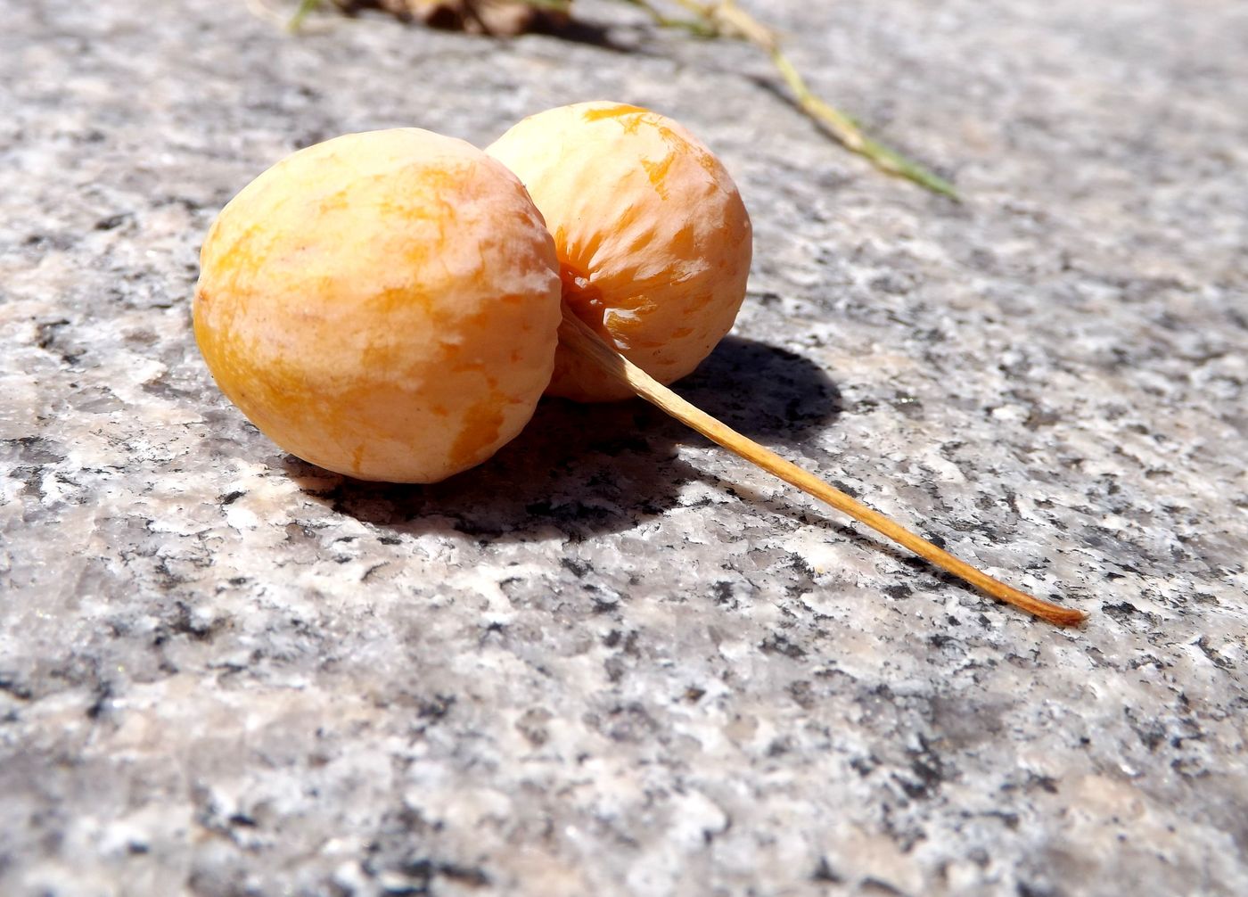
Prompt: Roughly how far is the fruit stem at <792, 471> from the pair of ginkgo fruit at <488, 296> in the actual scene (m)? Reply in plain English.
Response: Going straight from the fruit stem at <792, 471> to the pair of ginkgo fruit at <488, 296> covers 0.023 m.

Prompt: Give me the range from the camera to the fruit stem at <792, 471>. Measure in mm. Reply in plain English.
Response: Looking through the camera, the fruit stem at <792, 471> is about 111 mm away.

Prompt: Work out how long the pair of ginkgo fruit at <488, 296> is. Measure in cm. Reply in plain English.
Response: The span of the pair of ginkgo fruit at <488, 296> along its longest direction is 5.8 cm.

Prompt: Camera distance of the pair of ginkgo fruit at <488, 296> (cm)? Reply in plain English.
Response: The range from the camera to the pair of ginkgo fruit at <488, 296> is 10.3 cm.

